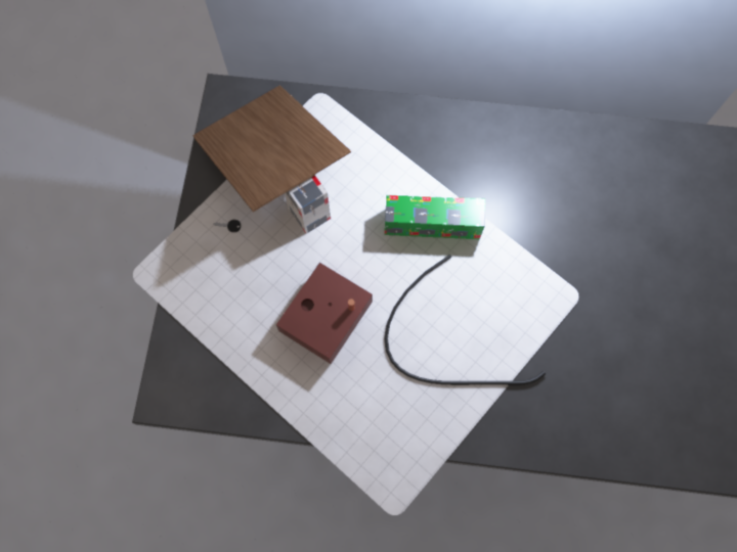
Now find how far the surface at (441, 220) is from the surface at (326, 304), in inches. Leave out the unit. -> 8.6
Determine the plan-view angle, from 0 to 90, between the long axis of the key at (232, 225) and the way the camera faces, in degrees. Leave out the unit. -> 82
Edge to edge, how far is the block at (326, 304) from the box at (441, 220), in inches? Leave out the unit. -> 4.1
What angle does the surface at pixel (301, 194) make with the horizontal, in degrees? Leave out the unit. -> 0
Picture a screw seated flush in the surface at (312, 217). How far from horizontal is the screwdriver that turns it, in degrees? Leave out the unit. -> 0
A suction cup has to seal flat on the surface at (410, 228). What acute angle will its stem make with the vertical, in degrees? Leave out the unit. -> 89
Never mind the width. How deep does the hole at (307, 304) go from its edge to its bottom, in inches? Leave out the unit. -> 0.4
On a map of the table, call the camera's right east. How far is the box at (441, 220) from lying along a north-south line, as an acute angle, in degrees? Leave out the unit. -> 86
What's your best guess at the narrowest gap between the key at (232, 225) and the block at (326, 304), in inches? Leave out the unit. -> 5.8
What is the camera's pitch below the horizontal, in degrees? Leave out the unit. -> 72
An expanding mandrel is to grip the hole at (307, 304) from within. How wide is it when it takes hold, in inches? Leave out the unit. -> 0.8
